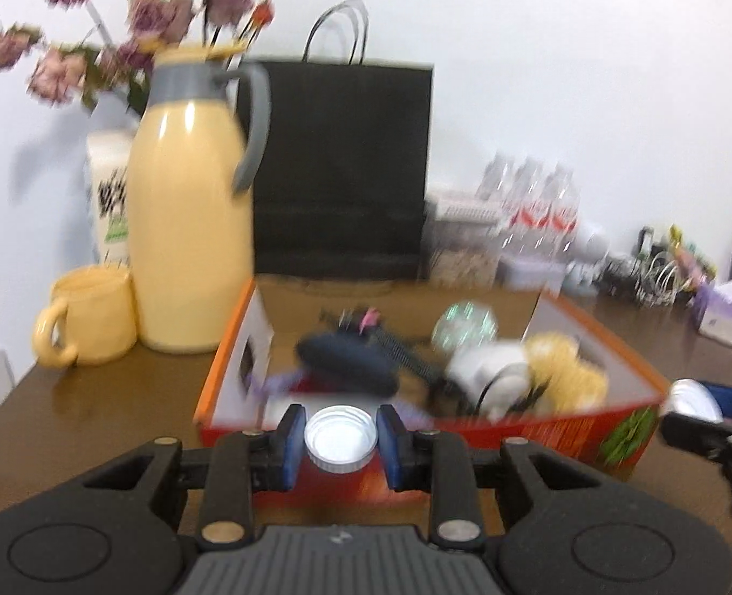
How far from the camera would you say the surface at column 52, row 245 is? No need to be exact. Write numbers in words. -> fifty-five centimetres
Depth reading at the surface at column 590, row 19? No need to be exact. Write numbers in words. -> fifty-six centimetres
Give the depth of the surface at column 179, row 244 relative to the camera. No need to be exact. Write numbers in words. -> thirty-five centimetres
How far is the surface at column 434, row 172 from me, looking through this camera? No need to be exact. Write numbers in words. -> sixty-four centimetres
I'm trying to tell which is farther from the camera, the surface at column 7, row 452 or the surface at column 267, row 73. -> the surface at column 267, row 73
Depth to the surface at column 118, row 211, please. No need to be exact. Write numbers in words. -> forty-one centimetres
